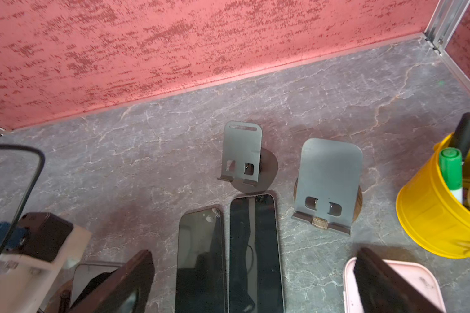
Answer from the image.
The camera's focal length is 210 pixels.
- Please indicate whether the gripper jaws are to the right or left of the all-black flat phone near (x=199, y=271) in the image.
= right
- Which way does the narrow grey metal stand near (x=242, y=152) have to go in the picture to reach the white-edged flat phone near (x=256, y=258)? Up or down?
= down
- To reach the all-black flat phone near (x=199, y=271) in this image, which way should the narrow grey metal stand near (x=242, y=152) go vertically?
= down
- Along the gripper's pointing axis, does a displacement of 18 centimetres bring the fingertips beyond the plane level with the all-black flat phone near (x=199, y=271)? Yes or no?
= yes
